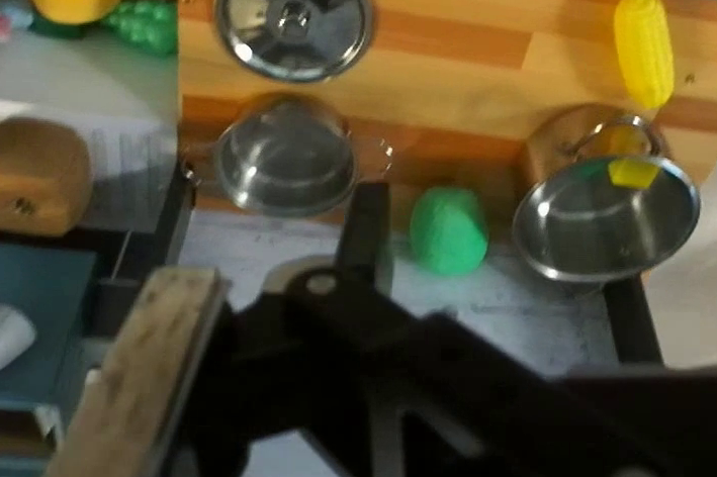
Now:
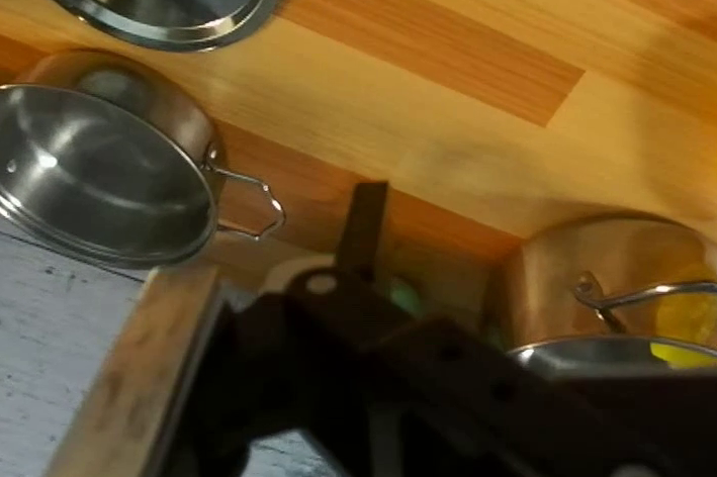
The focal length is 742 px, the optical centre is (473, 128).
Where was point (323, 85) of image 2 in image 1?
[399, 79]
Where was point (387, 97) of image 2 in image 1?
[434, 76]
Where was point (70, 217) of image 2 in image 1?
[272, 199]
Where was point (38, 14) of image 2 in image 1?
[242, 81]
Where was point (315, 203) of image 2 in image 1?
[405, 151]
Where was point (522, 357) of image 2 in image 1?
[541, 189]
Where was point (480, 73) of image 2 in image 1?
[480, 49]
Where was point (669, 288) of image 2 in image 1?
[602, 125]
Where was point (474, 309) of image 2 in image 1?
[510, 195]
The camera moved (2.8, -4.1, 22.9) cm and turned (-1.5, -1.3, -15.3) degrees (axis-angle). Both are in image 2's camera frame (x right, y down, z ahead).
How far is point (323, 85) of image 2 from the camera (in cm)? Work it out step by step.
Match in image 1: (399, 79)
Lens distortion: small
Without the rotation = (399, 79) rotated by (1.5, 1.3, 15.3) degrees = (434, 44)
Shift in x = 434 - 323 = 111 px
Pixels from centre = 434 - 473 = -39 px
Depth = (focal length * move right - pixels from centre * move ahead) / shift = (742 * 2.8 - (-39) * 22.9) / 111 = (2077.6 - (-893.1)) / 111 = 2970.7 / 111 = 26.8 cm
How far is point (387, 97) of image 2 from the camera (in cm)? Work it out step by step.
Match in image 1: (434, 76)
Lens distortion: small
Without the rotation = (434, 76) rotated by (1.5, 1.3, 15.3) degrees = (468, 50)
Shift in x = 468 - 387 = 81 px
Pixels from centre = 468 - 473 = -5 px
Depth = (focal length * move right - pixels from centre * move ahead) / shift = (742 * 2.8 - (-5) * 22.9) / 81 = (2077.6 - (-114.5)) / 81 = 2192.1 / 81 = 27.1 cm
